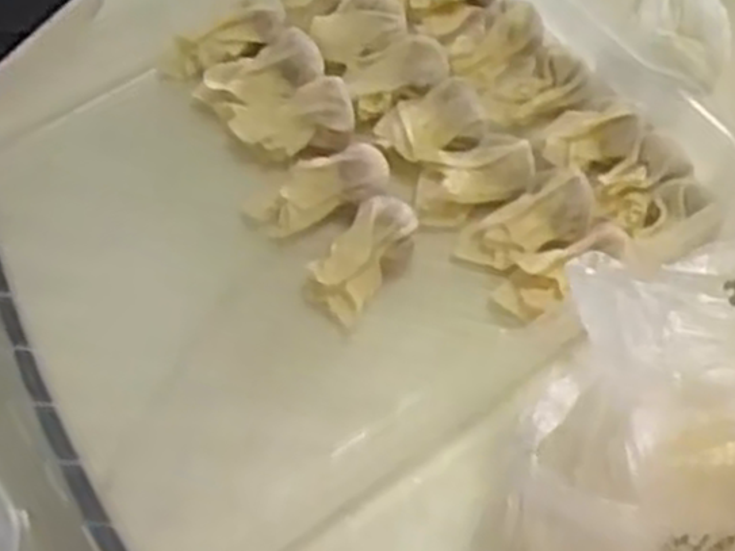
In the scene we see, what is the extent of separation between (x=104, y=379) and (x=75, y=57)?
147 millimetres

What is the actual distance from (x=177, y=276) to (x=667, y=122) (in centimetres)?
20.7

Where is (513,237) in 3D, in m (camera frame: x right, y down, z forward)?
(0.056, -0.014, 0.407)

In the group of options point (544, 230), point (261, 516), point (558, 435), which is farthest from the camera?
point (544, 230)

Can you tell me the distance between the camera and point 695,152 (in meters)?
0.433

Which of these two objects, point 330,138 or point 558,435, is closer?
point 558,435

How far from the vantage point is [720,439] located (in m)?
0.284

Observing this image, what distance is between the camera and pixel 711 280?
282 mm

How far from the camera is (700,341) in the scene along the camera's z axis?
28.1 centimetres

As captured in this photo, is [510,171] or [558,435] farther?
[510,171]

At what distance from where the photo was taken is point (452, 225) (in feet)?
1.375

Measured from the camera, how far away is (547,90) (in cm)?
43.6

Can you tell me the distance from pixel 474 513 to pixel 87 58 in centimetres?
25.0

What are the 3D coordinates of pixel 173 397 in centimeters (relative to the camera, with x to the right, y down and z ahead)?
(-7.0, 4.4, 39.3)

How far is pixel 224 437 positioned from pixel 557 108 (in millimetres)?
188

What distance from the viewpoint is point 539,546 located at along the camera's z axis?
324 mm

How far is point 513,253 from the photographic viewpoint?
0.407 m

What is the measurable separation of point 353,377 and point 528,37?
0.164 meters

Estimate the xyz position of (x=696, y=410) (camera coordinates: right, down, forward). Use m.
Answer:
(0.087, 0.036, 0.282)

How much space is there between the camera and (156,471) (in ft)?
1.245

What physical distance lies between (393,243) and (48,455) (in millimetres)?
148

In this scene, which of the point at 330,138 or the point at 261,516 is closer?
the point at 261,516

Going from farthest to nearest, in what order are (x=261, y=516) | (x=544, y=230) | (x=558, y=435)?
(x=544, y=230) > (x=261, y=516) > (x=558, y=435)
